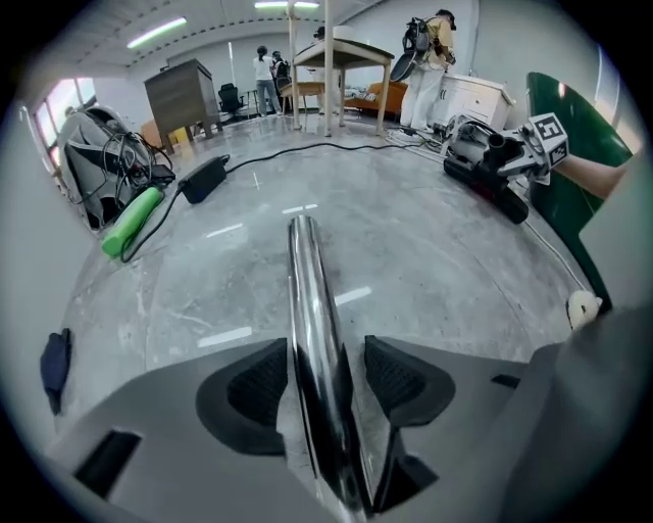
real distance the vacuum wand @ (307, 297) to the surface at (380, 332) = 0.069 meters.
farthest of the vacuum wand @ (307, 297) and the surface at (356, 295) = The surface at (356, 295).
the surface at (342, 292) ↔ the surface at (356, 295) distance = 0.013 meters.
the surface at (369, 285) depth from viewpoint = 0.143 meters.
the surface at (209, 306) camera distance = 0.126 meters.
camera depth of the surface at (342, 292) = 0.139 meters.
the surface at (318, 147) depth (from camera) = 0.423 meters.
